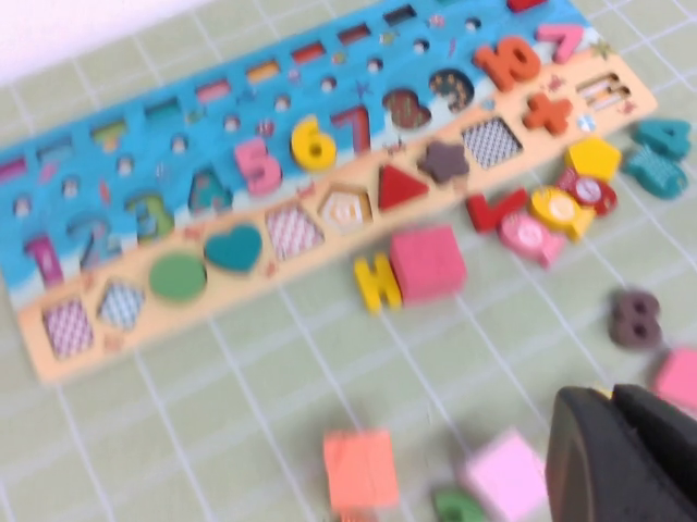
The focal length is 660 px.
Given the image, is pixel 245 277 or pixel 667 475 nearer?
pixel 667 475

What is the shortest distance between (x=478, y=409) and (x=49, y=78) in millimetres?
383

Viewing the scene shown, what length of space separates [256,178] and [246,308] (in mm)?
90

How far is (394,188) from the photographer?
44.5 centimetres

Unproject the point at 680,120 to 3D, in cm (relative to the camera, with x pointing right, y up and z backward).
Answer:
(23.8, 10.7, -48.2)

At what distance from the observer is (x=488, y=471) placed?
0.343 m

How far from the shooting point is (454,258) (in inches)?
15.66

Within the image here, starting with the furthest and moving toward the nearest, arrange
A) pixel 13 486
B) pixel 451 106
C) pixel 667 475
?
pixel 451 106
pixel 13 486
pixel 667 475

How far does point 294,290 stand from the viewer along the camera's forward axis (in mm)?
421

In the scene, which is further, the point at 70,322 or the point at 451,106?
the point at 451,106

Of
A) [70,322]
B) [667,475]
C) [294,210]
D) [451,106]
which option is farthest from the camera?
[451,106]

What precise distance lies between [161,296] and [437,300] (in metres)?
0.171

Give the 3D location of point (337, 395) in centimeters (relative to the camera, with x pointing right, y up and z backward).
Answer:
(-0.8, -7.6, -39.2)

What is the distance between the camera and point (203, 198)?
0.444 m

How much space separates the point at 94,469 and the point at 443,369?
0.681 ft

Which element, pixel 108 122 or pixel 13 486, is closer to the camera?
pixel 13 486

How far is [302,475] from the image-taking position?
14.65 inches

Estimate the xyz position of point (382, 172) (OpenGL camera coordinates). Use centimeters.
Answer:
(2.2, 6.5, -45.1)

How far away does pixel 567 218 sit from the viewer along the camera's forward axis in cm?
43.2

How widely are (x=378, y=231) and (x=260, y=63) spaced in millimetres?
164

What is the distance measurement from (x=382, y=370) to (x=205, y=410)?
10.7cm

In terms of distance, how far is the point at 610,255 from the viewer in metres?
0.437

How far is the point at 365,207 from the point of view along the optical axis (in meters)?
0.444
